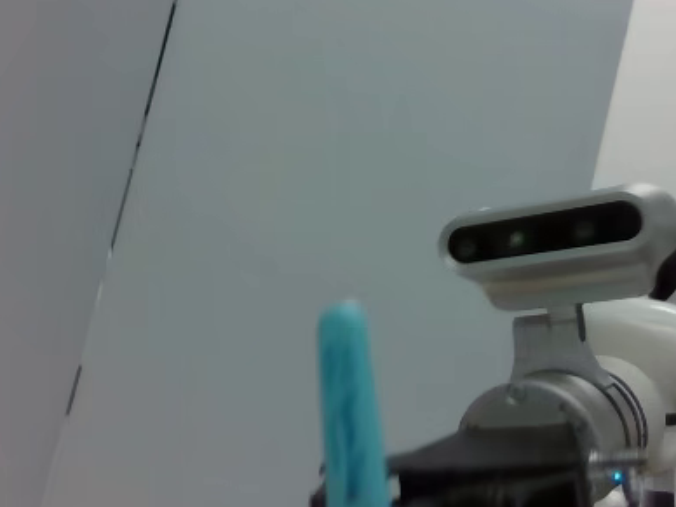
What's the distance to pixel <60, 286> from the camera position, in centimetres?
84.5 cm
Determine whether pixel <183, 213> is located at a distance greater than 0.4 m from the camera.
yes
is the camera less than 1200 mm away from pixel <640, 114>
no
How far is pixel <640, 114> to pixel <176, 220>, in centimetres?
180.8 cm
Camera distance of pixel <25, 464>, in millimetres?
859 mm
